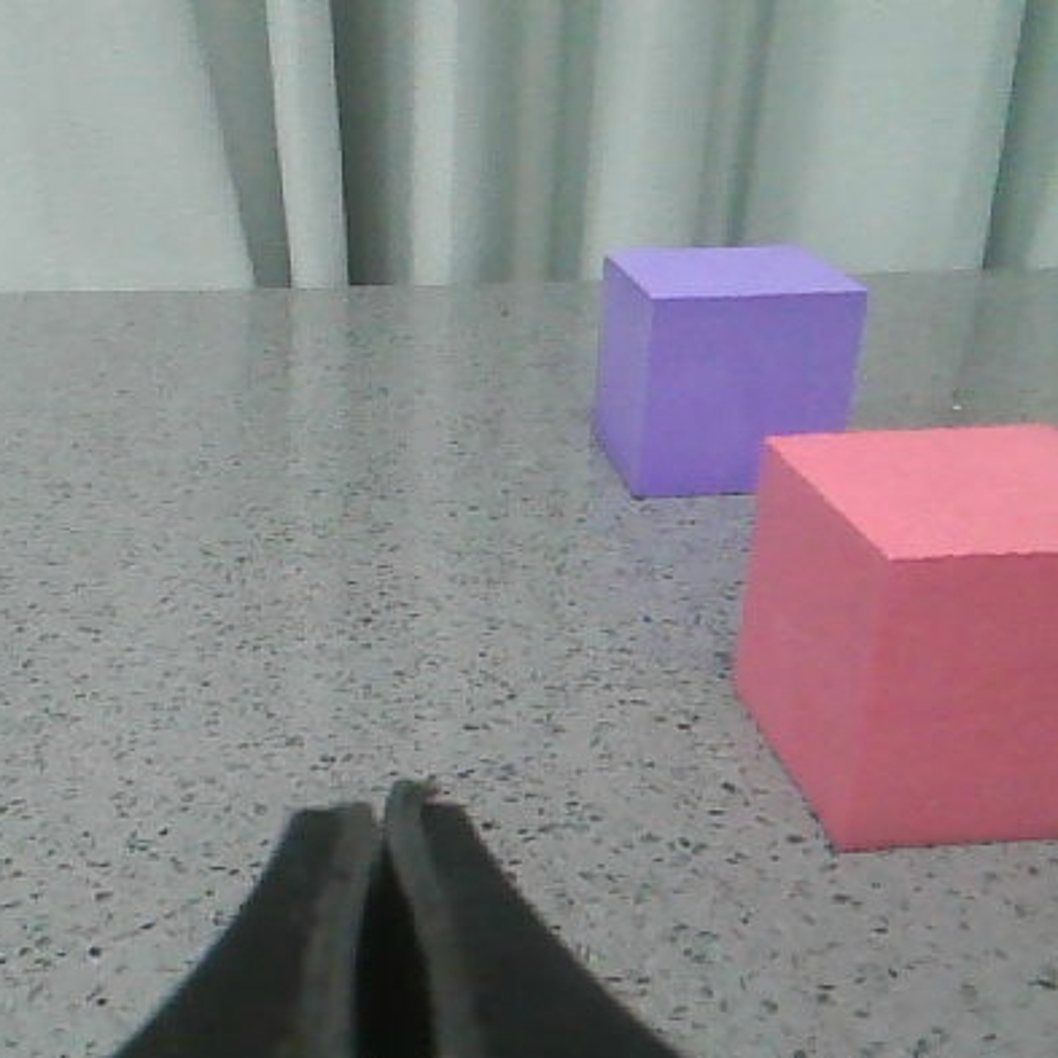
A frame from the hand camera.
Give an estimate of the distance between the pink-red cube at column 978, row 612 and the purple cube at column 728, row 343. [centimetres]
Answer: 16.5 cm
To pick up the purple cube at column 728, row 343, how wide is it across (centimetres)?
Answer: 7.7 cm
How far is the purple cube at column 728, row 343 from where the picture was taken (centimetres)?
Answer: 36.9 cm
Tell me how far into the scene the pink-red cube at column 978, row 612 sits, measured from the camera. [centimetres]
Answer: 22.1 cm
